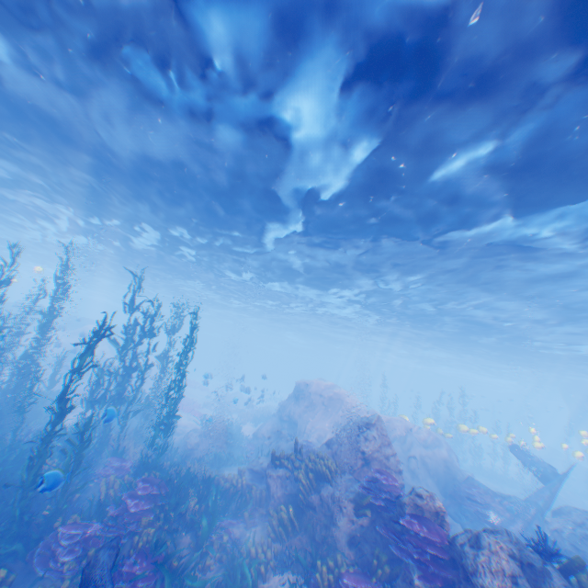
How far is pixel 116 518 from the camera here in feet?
27.1

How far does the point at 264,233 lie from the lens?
16.6m

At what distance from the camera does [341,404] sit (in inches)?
782

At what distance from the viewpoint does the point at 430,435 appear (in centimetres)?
1781

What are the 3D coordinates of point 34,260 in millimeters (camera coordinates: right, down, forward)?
(-36030, -4655, 40812)

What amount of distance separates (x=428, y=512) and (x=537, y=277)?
1308cm

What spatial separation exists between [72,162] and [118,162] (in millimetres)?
2844

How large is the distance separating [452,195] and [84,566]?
1340 centimetres

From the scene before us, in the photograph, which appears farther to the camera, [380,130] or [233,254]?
[233,254]

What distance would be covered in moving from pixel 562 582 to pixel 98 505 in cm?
1123

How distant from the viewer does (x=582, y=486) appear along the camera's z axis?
34.3 meters

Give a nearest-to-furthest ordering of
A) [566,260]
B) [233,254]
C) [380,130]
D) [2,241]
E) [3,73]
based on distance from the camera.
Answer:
[380,130] < [3,73] < [566,260] < [233,254] < [2,241]

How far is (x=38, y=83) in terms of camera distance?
952cm

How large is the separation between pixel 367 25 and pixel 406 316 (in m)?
23.8

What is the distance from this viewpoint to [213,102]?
8742 mm

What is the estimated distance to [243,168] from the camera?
1144cm

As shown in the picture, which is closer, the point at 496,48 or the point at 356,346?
the point at 496,48

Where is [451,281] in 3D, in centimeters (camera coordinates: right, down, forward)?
(930, -73, 1734)

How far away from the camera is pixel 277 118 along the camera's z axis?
8.81m

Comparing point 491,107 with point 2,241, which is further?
point 2,241

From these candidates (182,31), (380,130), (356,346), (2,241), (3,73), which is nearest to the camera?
(182,31)

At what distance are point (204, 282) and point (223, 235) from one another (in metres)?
14.4

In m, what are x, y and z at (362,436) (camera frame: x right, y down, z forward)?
(2.57, 5.37, 11.05)
